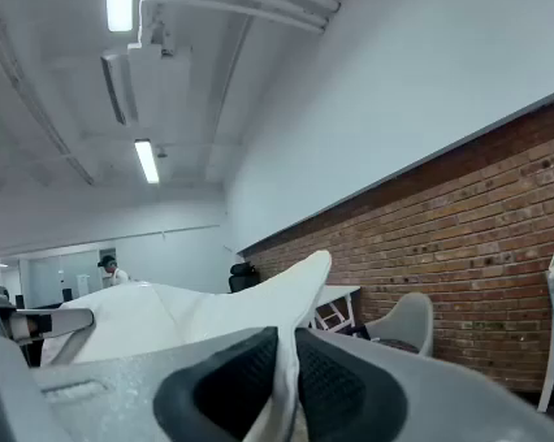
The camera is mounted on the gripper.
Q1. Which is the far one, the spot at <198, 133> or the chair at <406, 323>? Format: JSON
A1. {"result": "spot at <198, 133>"}

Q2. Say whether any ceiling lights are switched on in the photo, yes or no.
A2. Yes, they are on.

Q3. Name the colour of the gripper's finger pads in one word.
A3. Black

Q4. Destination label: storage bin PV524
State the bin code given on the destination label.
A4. PV524

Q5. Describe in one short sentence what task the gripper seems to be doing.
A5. The gripper seems to be holding and lifting a piece of white cloth.

